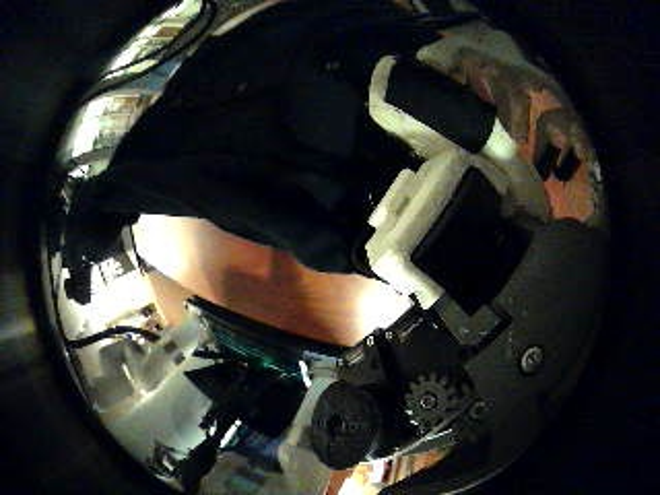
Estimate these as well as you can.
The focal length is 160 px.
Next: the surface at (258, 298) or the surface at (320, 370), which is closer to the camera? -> The surface at (258, 298)
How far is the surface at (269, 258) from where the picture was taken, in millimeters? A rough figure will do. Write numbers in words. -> One hundred fifty-eight millimetres
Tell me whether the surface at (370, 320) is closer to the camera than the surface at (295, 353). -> Yes
